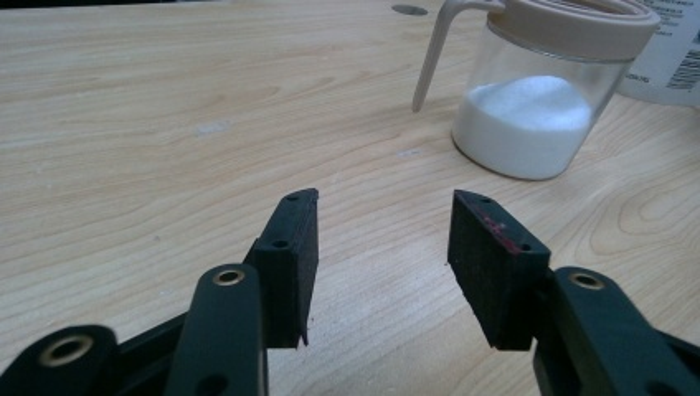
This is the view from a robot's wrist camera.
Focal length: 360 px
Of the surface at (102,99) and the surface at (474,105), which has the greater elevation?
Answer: The surface at (474,105).
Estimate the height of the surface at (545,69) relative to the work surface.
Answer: 0.066 meters.
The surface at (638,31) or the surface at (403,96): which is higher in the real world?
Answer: The surface at (638,31).
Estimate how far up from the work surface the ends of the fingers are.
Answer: 0.049 meters.
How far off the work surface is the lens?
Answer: 0.130 meters.
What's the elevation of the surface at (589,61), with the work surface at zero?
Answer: 0.075 meters.
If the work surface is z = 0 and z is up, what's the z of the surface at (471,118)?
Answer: 0.025 meters.
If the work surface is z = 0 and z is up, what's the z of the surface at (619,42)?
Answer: 0.085 meters.
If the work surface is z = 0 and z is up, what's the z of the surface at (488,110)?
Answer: 0.035 meters.
